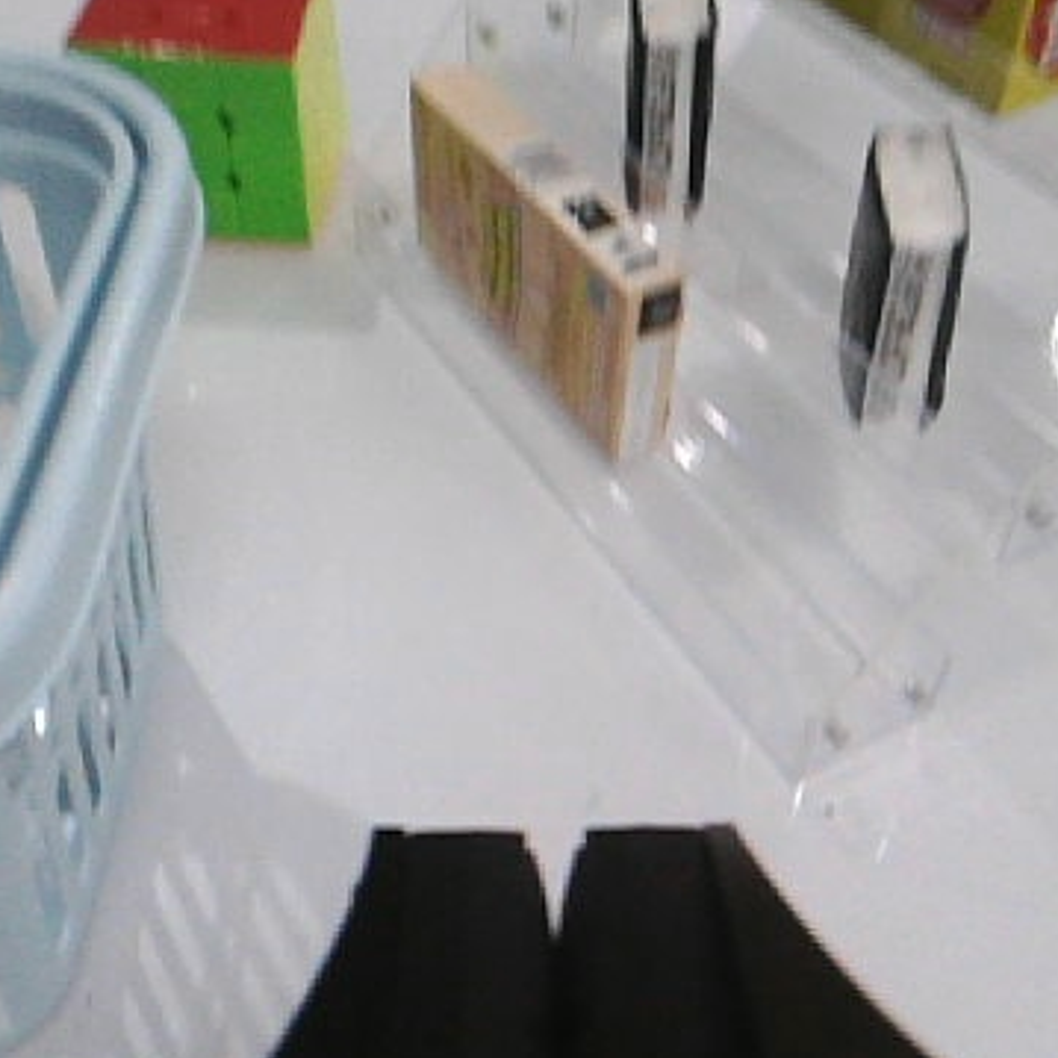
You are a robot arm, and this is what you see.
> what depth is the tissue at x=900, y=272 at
15.7in
